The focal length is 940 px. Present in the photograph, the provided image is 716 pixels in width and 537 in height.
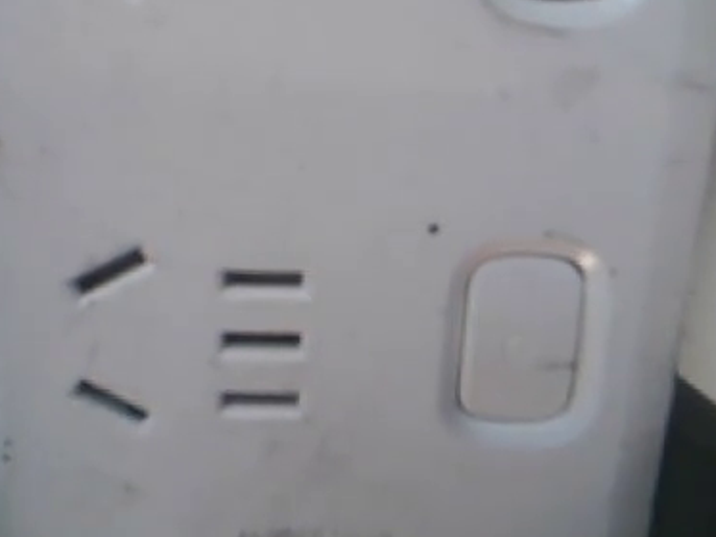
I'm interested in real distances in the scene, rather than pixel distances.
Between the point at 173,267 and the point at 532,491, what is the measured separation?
3.7cm

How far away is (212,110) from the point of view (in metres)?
0.071

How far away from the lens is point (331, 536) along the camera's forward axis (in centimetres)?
8.3

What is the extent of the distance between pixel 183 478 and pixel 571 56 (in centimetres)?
4.8

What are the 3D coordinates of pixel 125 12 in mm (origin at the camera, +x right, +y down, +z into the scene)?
(-17, -19, 68)

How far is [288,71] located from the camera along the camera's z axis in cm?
7.1

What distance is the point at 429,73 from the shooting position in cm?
7.2

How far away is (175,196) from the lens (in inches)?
2.91

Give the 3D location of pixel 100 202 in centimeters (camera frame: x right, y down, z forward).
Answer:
(-2.0, -0.5, 7.4)

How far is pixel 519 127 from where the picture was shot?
0.074 meters

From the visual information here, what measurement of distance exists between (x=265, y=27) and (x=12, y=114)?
0.068 ft

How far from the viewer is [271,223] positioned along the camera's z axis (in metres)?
0.075

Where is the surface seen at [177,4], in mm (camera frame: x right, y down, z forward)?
(-13, -20, 68)

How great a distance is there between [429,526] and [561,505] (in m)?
0.013

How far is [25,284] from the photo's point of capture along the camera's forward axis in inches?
2.99

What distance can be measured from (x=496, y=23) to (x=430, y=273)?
2.1 centimetres

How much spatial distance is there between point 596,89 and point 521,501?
0.037 m

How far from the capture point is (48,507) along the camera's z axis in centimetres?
8.5
